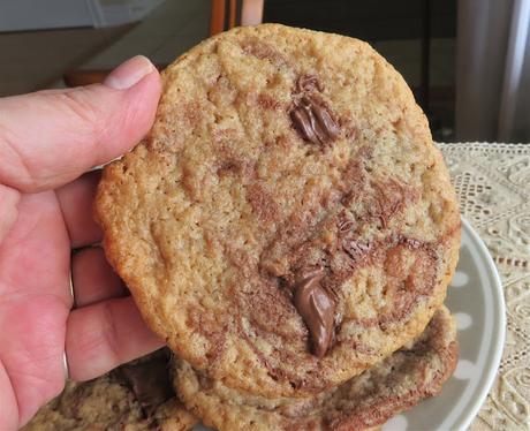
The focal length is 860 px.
The photo places the large cookie at column 282, row 211 at a depth of 23 cm.
The range from the camera to the spot at pixel column 322, row 129 is 24 cm.
The z-distance from the camera to the spot at pixel column 347, row 314 is 23 cm.
The depth at the spot at pixel column 355, row 163 is 24 cm.
The distance separating the spot at pixel column 32, row 161 and the large cookie at column 282, row 211 is roughly 7 cm.
